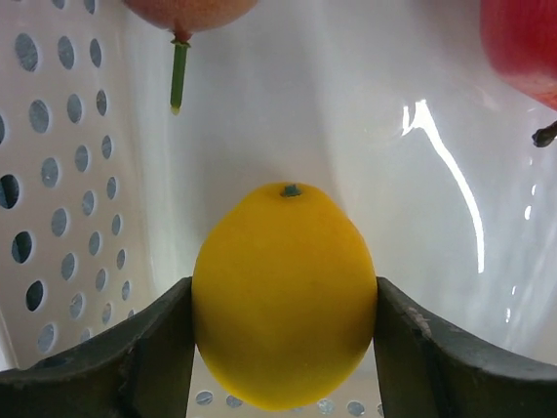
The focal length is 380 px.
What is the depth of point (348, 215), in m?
0.161
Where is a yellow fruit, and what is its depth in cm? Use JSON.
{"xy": [284, 280], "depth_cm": 11.2}
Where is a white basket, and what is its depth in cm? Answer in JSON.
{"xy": [371, 102], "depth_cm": 14.0}
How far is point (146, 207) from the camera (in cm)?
15.7
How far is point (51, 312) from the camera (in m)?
0.109
